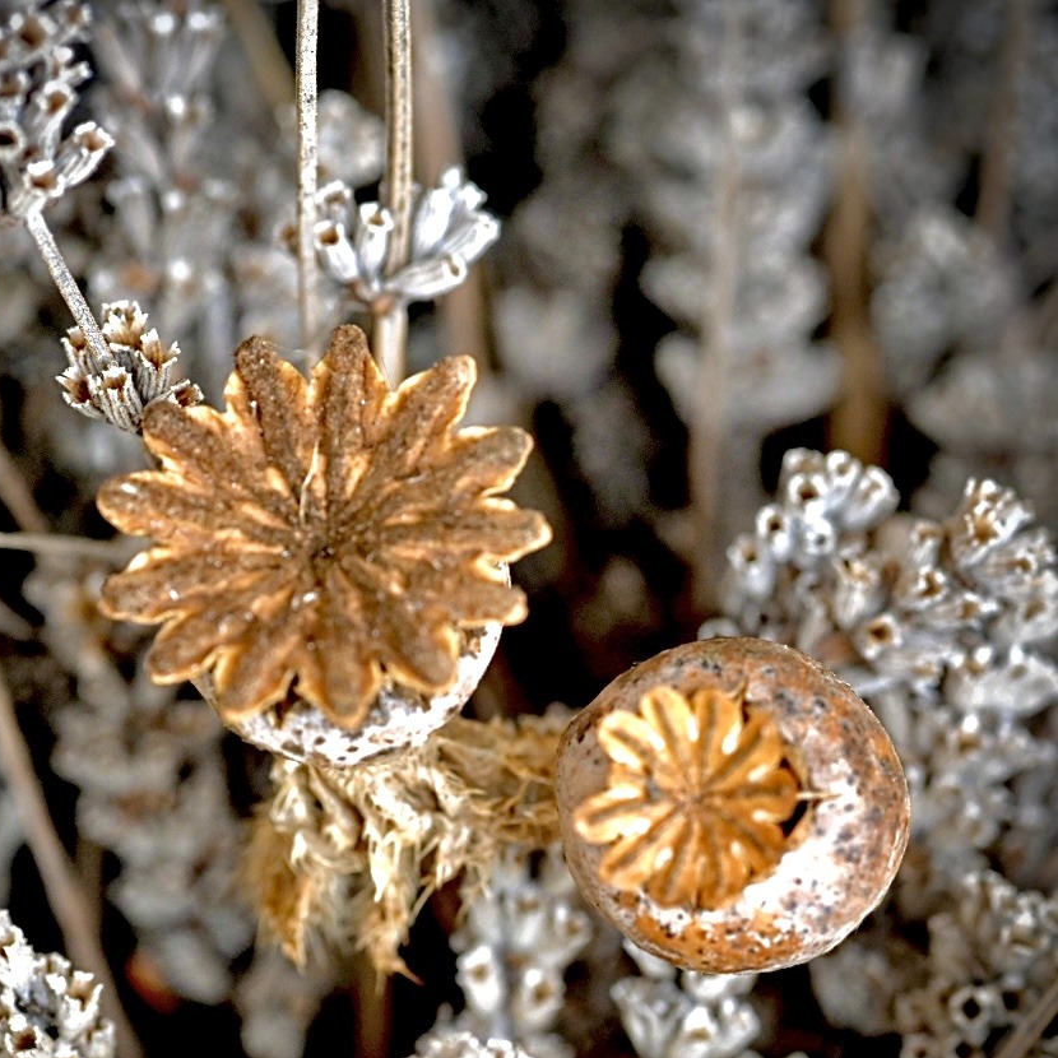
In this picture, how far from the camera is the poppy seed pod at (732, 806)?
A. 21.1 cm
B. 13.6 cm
B. 13.6 cm
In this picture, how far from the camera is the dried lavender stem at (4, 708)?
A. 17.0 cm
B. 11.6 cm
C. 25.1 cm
A. 17.0 cm
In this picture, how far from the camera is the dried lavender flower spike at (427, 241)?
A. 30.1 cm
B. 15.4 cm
B. 15.4 cm
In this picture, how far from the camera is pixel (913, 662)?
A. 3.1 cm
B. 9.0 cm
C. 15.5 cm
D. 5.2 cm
C. 15.5 cm
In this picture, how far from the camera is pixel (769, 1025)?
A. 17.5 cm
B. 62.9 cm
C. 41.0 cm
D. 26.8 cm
A. 17.5 cm
